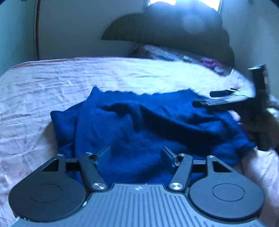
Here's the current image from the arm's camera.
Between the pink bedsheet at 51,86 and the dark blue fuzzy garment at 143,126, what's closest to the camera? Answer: the dark blue fuzzy garment
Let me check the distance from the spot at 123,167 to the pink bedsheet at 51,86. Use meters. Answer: about 0.300 m
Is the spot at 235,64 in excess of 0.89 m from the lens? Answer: yes
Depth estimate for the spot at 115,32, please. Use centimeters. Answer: about 114.8 cm
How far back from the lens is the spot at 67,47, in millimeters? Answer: about 1103 mm
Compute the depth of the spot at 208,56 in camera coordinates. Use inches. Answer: about 62.1 in
